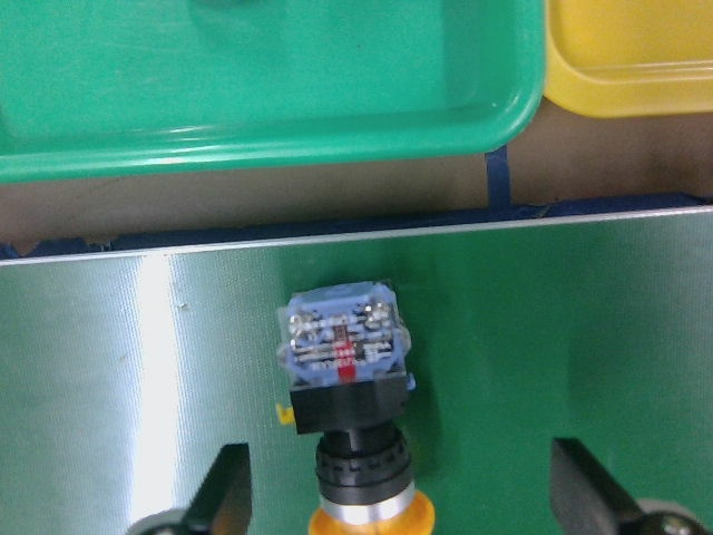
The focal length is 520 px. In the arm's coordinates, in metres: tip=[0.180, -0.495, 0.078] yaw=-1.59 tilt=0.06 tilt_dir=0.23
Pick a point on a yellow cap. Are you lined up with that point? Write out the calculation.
Yellow cap: at (409, 518)
Going straight down, the gripper lands at: (396, 454)
Offset right in the picture ≈ 0.002 m
Offset up in the picture ≈ -0.012 m
Picture right, in the arm's axes = (cos(yaw), sin(yaw)) = (cos(-1.59), sin(-1.59)) = (-0.019, -1.000)
Picture up, in the arm's axes = (-sin(yaw), cos(yaw)) = (1.000, -0.019)
Move = offset right * picture right + offset up * picture up = 0.002 * (-0.019, -1.000) + (-0.012) * (1.000, -0.019) = (-0.012, -0.002) m
Goal = tip + move = (0.180, -0.495) + (-0.012, -0.002) = (0.168, -0.497) m
Length of the move = sqrt((-0.012)^2 + (-0.002)^2) = 0.012 m
Lined up (within 0.02 m)? 0.012 < 0.02, so yes
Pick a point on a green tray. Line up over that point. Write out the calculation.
Green tray: at (117, 88)
Going straight down, the gripper lands at: (396, 454)
Offset right in the picture ≈ -0.116 m
Offset up in the picture ≈ 0.134 m
Picture right, in the arm's axes = (cos(yaw), sin(yaw)) = (cos(-1.59), sin(-1.59)) = (-0.019, -1.000)
Picture up, in the arm's axes = (-sin(yaw), cos(yaw)) = (1.000, -0.019)
Move = offset right * picture right + offset up * picture up = -0.116 * (-0.019, -1.000) + 0.134 * (1.000, -0.019) = (0.136, 0.113) m
Goal = tip + move = (0.180, -0.495) + (0.136, 0.113) = (0.316, -0.382) m
Length of the move = sqrt(0.136^2 + 0.113^2) = 0.177 m
Lined up before the move (within 0.02 m)? 0.177 >= 0.02, so no
